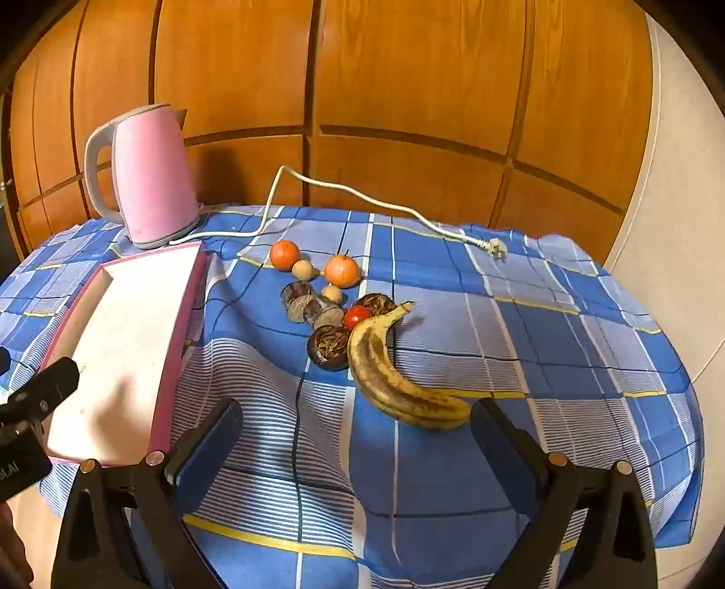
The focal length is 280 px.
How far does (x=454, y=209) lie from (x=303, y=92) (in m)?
0.363

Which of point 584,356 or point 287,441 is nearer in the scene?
point 287,441

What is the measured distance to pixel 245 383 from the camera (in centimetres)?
18.3

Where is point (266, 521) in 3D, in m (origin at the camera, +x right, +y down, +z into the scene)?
(-0.056, 0.127, 0.132)

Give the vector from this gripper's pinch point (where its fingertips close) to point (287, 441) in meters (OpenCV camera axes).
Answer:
(-0.043, 0.039, 0.024)

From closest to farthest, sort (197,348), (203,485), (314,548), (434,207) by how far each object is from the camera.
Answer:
(203,485), (314,548), (197,348), (434,207)

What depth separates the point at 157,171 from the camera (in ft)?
0.989

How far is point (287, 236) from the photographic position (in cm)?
40.5

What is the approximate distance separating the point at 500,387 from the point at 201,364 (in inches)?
10.91

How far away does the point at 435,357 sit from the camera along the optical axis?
0.845ft

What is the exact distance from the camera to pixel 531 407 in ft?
0.707

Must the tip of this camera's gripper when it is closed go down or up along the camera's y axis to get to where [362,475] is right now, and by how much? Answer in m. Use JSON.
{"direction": "down", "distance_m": 0.071}

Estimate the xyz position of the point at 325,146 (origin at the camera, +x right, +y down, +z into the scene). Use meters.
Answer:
(-0.058, -0.311, 0.442)

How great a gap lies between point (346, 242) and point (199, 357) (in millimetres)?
265

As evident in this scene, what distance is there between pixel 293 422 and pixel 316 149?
47.1 cm

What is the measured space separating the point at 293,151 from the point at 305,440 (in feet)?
1.610

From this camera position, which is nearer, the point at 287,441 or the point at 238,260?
the point at 287,441

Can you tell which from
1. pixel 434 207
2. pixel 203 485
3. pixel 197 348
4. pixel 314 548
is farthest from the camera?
pixel 434 207

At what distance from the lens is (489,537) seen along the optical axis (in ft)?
0.419

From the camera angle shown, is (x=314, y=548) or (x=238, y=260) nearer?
(x=314, y=548)

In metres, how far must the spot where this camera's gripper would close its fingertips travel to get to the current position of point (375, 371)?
0.075

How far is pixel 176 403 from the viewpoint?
18.6cm

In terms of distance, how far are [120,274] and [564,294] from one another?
697 millimetres

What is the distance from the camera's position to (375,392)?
0.196 m

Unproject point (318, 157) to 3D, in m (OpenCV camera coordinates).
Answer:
(-0.071, -0.295, 0.457)

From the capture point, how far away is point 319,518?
132 millimetres

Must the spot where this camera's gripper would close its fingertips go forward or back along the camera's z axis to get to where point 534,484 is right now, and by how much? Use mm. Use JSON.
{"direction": "back", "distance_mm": 74}
